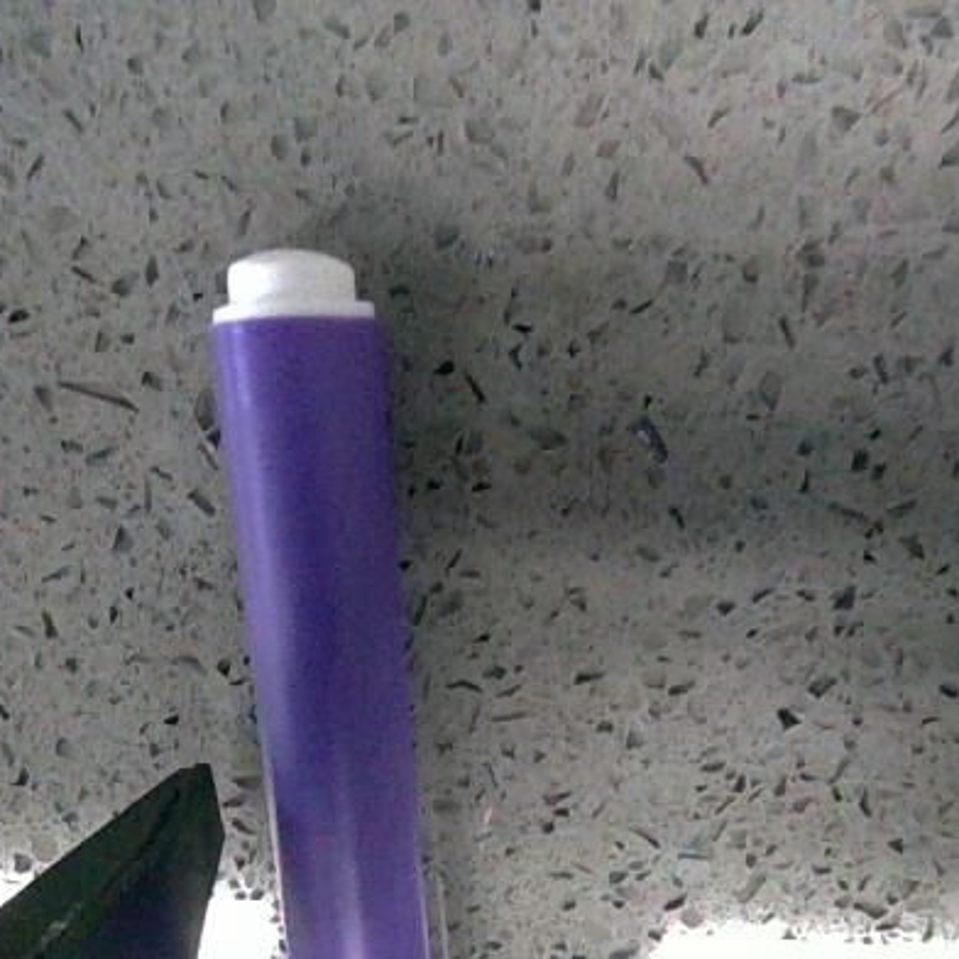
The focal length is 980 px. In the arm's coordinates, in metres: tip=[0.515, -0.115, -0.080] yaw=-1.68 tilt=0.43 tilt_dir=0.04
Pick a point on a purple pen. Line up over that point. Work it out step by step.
Purple pen: at (297, 341)
Where the gripper would land: (595, 801)
Offset right in the picture ≈ -0.028 m
Offset up in the picture ≈ 0.045 m
Picture right, in the arm's axes = (cos(yaw), sin(yaw)) = (cos(-1.68), sin(-1.68)) = (-0.109, -0.994)
Picture up, in the arm's axes = (-sin(yaw), cos(yaw)) = (0.994, -0.109)
Move = offset right × picture right + offset up × picture up = -0.028 × (-0.109, -0.994) + 0.045 × (0.994, -0.109) = (0.048, 0.023) m
New position = tip + move = (0.515, -0.115) + (0.048, 0.023) = (0.563, -0.092) m
Length of the move = √(0.048² + 0.023²) = 0.053 m
Lined up already (within 0.02 m)? 0.053 ≥ 0.02, so no
